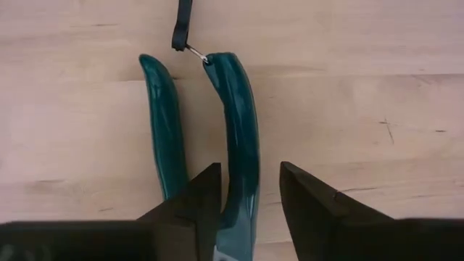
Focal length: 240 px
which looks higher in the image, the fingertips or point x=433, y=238 The fingertips are higher in the image.
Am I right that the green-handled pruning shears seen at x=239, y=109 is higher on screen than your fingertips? Yes.
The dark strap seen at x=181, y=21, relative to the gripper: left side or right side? left
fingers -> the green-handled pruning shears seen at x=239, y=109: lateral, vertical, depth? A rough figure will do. Head 7 millimetres to the left, 31 millimetres up and 5 millimetres back.
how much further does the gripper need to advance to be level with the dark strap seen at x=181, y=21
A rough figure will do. Approximately 15 millimetres.
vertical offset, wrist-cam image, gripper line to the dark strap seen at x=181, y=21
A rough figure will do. Estimate: 65 millimetres up.
